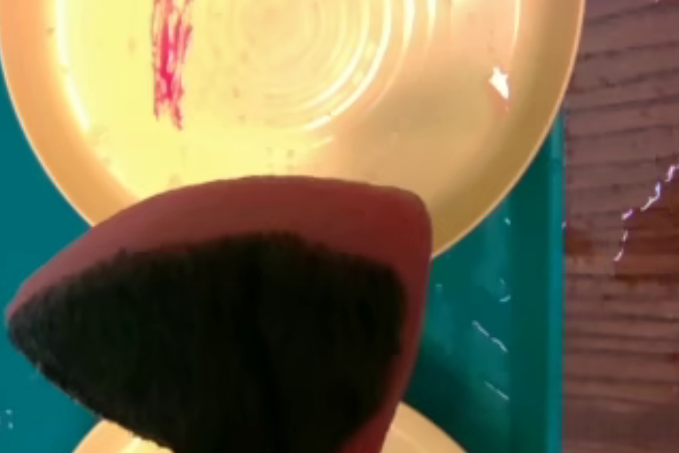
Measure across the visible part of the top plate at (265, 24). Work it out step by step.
Real span ≈ 18.3 cm
Edges: (3, 63), (571, 63)
Span in pixels = 571 - 3 = 568 px
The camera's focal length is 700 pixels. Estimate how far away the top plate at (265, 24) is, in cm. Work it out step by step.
Distance = focal length * real span / span in pixels = 700 * 18.3 / 568 = 22.6 cm
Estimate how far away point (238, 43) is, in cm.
23.8
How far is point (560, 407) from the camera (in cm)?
24.2
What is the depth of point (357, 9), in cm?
22.9
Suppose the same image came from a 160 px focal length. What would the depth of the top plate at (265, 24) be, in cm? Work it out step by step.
Distance = focal length * real span / span in pixels = 160 * 18.3 / 568 = 5.2 cm
